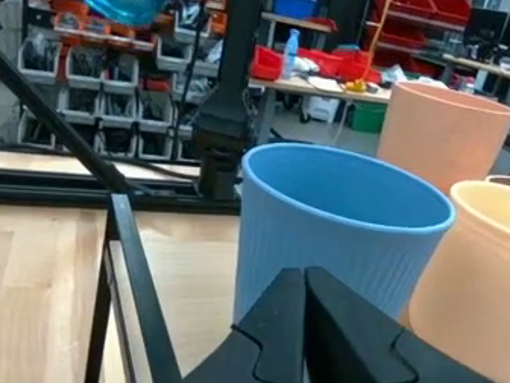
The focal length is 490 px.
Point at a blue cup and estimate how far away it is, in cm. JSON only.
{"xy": [343, 201], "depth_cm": 22.1}
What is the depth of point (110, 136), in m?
2.276
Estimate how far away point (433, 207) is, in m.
0.193
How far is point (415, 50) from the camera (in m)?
4.821
